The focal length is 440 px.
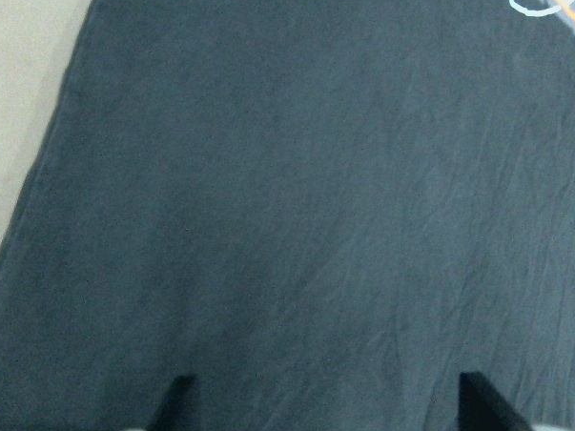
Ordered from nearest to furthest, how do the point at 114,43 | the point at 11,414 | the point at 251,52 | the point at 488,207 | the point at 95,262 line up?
1. the point at 11,414
2. the point at 95,262
3. the point at 114,43
4. the point at 251,52
5. the point at 488,207

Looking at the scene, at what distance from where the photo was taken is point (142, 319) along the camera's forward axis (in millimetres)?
208

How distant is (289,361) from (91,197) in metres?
0.132

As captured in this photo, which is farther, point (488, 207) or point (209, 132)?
point (488, 207)

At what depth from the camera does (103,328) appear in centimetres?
19.9

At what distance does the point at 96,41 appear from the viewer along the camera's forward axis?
0.229 metres

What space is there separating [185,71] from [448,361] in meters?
0.251

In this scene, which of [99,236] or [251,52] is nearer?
[99,236]

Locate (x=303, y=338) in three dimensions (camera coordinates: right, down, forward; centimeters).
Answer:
(0.9, 7.0, 24.9)

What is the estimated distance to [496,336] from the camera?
33.0cm

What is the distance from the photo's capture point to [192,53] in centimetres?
25.5

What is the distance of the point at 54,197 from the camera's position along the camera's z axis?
202 millimetres

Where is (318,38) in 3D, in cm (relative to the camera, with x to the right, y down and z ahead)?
(2.1, -12.2, 30.7)

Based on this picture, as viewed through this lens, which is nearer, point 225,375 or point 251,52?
point 225,375

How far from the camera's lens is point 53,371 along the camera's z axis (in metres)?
0.186

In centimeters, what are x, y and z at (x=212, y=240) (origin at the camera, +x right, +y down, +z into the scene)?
(-4.0, 1.3, 23.4)

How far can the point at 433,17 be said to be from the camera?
378 mm

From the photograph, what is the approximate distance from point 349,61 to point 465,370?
23.3 centimetres

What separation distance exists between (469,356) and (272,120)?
0.214 metres

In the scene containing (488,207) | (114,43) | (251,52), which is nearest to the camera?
(114,43)

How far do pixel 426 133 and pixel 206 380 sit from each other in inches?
9.42

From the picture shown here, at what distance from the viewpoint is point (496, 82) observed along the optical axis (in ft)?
1.316

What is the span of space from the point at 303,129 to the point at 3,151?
6.39 inches
